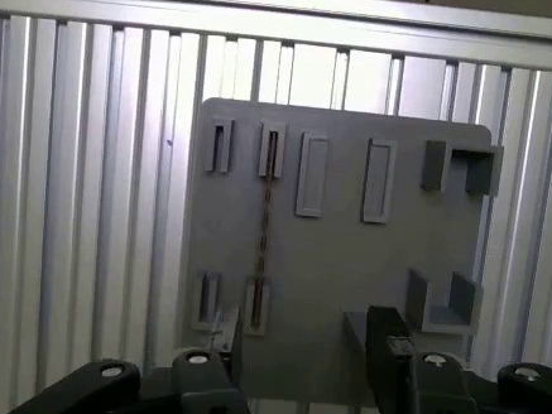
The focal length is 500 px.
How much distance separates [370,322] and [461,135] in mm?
246

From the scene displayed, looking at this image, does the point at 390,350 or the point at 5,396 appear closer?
the point at 390,350

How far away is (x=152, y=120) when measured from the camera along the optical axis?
34.9 centimetres

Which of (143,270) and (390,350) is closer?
(390,350)

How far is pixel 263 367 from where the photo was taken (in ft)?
1.221

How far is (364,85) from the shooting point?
35.2cm

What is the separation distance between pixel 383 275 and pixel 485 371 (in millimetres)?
114

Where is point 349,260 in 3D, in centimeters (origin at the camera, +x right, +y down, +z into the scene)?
(5.2, 3.8, 36.1)

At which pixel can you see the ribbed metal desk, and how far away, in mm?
(49, 193), 355 mm

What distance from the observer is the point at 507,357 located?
38.4cm

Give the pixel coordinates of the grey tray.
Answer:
(340, 269)

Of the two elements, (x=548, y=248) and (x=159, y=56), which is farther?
(x=548, y=248)

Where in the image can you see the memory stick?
(265,231)

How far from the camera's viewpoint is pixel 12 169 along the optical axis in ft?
1.146

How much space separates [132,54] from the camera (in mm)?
342

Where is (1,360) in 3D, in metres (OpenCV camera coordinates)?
(-0.203, 0.113, 0.367)

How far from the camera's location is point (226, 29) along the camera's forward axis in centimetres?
34.2

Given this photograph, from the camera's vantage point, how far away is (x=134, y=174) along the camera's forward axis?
354mm

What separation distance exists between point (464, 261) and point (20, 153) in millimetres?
328
